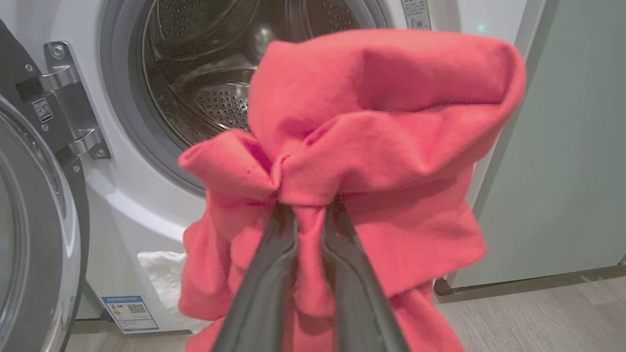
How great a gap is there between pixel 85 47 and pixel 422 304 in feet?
1.292

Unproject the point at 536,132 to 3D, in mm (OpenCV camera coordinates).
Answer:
(311, -61, 412)

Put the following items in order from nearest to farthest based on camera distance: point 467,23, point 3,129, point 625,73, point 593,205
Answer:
1. point 3,129
2. point 467,23
3. point 625,73
4. point 593,205

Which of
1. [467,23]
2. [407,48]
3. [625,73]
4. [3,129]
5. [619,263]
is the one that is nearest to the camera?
[407,48]

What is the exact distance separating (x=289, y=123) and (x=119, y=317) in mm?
649

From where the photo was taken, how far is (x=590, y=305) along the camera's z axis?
663 mm

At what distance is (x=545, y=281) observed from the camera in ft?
2.367

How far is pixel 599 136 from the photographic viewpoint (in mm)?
429

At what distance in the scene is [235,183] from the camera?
0.091 meters

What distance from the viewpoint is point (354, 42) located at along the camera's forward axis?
0.087 metres

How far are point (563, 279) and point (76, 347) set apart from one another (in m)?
1.098

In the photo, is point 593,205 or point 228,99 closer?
point 593,205

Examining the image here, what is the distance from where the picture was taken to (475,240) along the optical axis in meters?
0.118

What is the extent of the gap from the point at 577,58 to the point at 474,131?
16.09 inches

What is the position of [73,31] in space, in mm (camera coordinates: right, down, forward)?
(-249, -150, 305)

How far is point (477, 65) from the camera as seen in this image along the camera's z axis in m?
0.087

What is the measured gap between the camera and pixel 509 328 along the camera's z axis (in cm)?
62.4

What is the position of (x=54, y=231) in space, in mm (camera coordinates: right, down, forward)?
(-202, 43, 236)

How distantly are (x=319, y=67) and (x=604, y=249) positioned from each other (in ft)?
2.661

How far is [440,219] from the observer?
0.111m

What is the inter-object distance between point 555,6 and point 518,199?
29.0cm

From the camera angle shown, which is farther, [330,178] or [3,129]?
[3,129]

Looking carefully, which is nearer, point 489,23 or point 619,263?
point 489,23
